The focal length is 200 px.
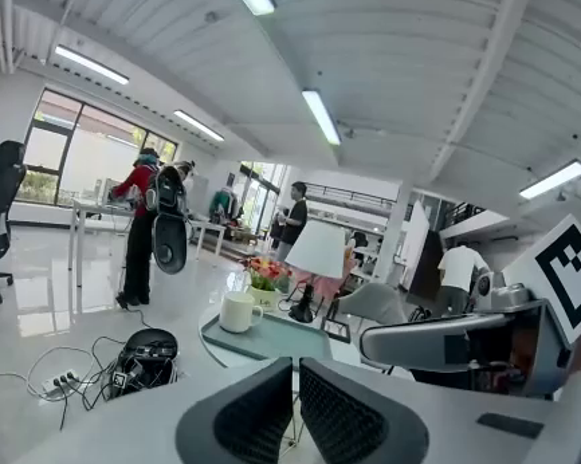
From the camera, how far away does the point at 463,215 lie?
572.2 centimetres

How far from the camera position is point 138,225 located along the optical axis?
1.453 meters

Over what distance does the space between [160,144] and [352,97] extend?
4.543m

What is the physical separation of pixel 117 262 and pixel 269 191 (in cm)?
398.2

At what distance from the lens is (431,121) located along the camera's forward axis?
2214 mm

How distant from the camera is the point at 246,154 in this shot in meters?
5.162

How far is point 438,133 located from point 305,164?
284.9cm

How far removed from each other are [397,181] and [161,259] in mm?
4237

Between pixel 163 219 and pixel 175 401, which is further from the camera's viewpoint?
pixel 163 219

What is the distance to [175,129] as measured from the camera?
14.691ft

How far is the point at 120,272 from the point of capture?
6.640 feet

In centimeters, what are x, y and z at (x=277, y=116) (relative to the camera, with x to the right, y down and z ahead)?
(-23.5, -201.5, 334.1)

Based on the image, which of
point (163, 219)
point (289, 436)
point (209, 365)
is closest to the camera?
point (289, 436)

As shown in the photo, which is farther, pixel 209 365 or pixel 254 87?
pixel 254 87

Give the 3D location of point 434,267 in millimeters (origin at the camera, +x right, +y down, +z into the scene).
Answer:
(4321, 967, 5266)

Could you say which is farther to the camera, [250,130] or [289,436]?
[250,130]

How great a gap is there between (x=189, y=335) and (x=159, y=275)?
1.365m

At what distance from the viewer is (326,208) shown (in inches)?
169.57

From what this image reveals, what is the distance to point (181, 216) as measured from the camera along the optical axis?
1.542m

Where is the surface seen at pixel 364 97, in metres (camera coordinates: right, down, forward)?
(0.916, -1.746, 2.318)

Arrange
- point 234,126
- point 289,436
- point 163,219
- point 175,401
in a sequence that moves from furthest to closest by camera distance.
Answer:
point 234,126 → point 163,219 → point 289,436 → point 175,401

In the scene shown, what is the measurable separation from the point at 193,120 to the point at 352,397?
4.322 m

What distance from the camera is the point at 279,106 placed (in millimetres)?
3053
